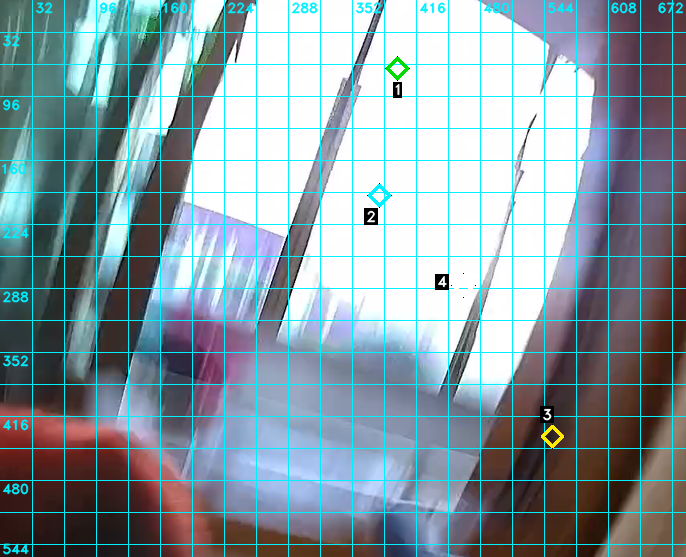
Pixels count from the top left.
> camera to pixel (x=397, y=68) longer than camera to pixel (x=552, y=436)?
Yes.
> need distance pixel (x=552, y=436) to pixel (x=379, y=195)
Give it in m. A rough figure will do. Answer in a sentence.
In the real scene, pixel (x=552, y=436) and pixel (x=379, y=195) are separated by 1.6 meters, point to point.
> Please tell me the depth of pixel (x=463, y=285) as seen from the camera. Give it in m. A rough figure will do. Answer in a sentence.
Along the camera's viewing axis, pixel (x=463, y=285) is 2.2 meters out.
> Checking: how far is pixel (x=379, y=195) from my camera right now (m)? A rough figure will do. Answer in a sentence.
The distance between the lens and pixel (x=379, y=195) is 2.1 meters.
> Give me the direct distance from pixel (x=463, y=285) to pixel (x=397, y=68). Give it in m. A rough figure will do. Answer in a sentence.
The actual distance between pixel (x=463, y=285) and pixel (x=397, y=68) is close to 1.0 meters.
